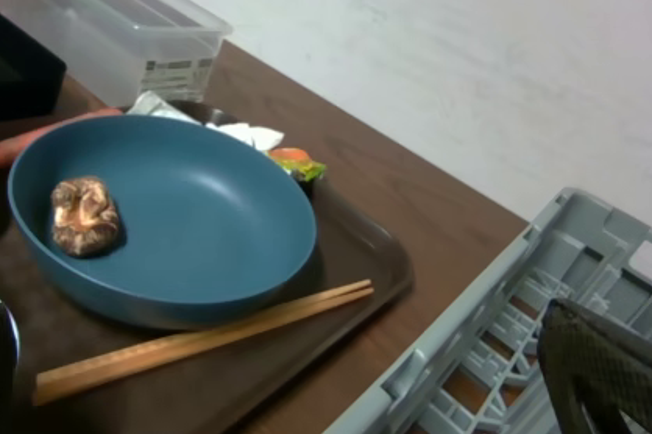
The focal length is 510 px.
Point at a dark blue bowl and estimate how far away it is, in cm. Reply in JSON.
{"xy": [216, 208], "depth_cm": 40.8}
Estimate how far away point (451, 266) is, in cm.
8.4
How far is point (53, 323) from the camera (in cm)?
28.0
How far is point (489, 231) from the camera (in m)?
0.541
